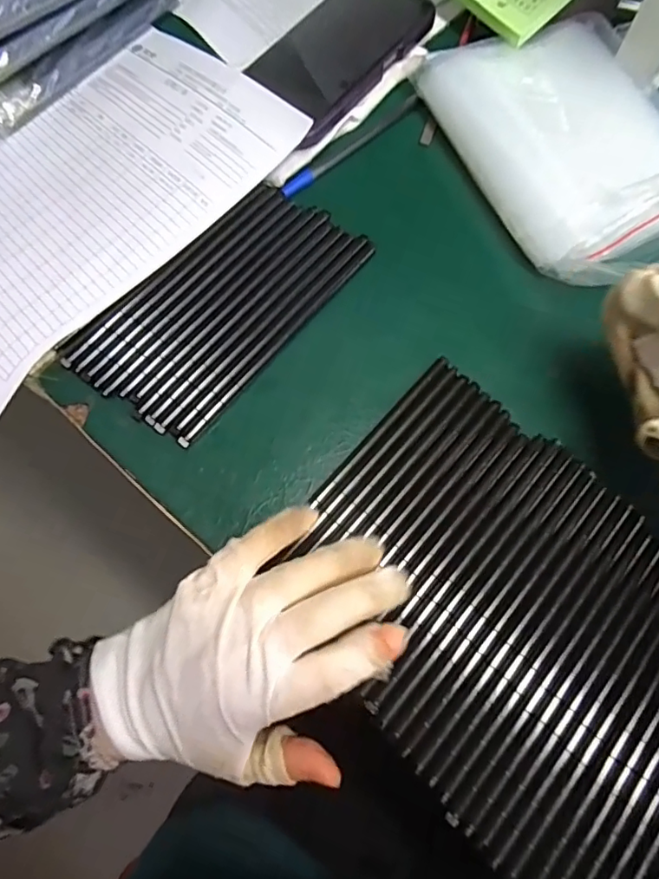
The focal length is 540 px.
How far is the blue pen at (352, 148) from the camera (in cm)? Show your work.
Opposite edges: (282, 193), (418, 99)
Actual size parallel to the image plane ≈ 11.6 cm
Size in pixels = √((418 - 282)² + (193 - 99)²) = 165 px
Depth = focal length · actual size / size in pixels = 540 · 11.6 / 165 = 38.0 cm
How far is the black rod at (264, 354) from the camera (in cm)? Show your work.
Opposite edges: (369, 242), (178, 439)
Actual size parallel to the image plane ≈ 16.7 cm
Size in pixels = √((369 - 178)² + (439 - 242)²) = 274 px
Depth = focal length · actual size / size in pixels = 540 · 16.7 / 274 = 32.9 cm
